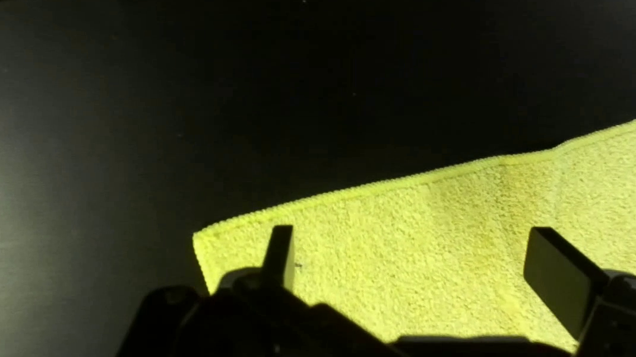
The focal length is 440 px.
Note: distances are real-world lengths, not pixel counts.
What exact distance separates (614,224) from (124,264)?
1.002ft

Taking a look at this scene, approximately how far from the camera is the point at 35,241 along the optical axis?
0.681 feet

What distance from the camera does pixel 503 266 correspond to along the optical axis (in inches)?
10.87

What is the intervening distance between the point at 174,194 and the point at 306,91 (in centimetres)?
8.2

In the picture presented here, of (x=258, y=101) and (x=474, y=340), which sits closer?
(x=474, y=340)

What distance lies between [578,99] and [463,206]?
3.64 inches

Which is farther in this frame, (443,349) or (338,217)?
(338,217)

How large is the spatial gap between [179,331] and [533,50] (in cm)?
23.1

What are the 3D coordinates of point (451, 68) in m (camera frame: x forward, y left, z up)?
(0.230, -0.071, 0.058)

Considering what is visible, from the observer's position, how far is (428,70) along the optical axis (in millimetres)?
227

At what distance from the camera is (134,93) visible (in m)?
0.199

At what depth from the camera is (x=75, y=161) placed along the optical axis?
20.1cm

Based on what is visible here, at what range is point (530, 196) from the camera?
0.866ft

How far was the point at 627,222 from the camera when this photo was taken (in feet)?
0.956

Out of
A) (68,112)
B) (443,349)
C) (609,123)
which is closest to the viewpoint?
(443,349)

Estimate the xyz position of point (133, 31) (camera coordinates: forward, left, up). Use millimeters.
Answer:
(191, 80, 64)

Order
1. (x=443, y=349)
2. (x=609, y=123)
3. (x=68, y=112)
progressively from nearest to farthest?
(x=443, y=349) → (x=68, y=112) → (x=609, y=123)

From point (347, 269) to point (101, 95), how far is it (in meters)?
0.154

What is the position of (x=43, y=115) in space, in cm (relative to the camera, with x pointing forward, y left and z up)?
(19.3, 11.9, 2.7)

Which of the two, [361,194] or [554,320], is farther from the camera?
[554,320]

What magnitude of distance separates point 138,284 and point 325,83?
139 mm

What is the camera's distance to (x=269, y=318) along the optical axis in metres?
0.099

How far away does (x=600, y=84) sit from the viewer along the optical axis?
0.834ft
